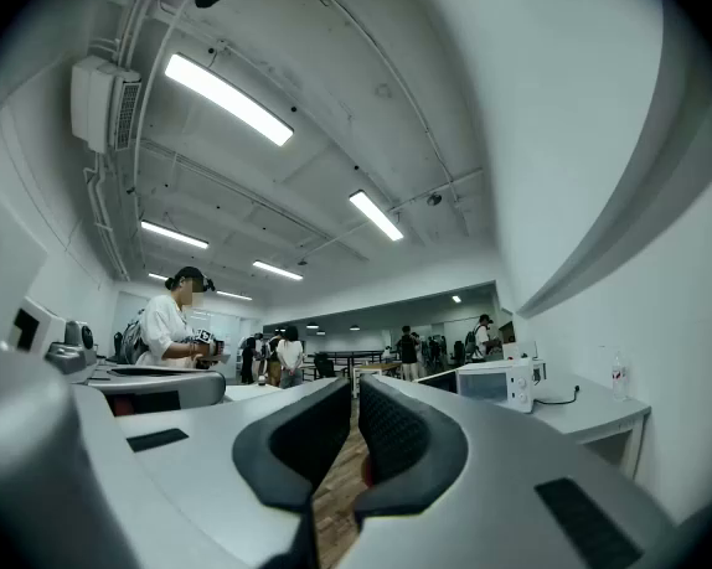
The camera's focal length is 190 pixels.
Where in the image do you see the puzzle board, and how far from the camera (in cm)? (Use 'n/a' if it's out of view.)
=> n/a
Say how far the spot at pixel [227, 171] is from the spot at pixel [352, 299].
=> About 368 cm
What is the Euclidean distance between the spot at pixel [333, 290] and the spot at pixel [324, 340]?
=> About 202 cm
